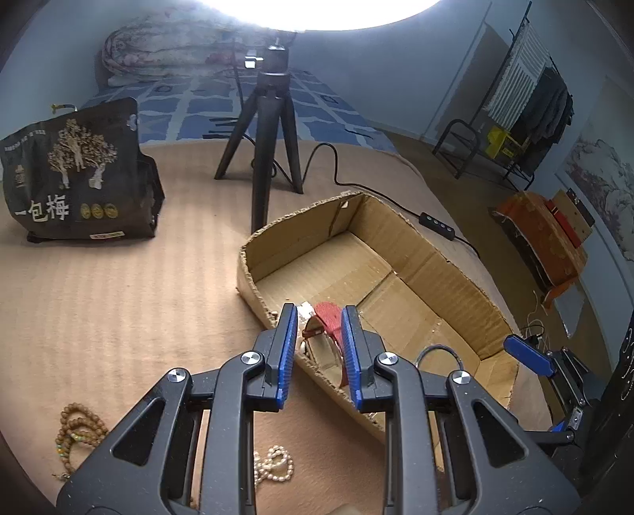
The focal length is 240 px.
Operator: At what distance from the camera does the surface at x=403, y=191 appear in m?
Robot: 0.425m
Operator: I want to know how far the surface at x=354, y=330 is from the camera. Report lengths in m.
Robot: 0.099m
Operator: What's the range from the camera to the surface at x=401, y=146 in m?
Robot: 1.562m
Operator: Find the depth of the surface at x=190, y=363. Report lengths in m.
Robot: 0.160m
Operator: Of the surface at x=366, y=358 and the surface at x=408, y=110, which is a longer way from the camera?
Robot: the surface at x=408, y=110
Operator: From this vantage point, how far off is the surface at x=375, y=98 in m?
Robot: 1.452m
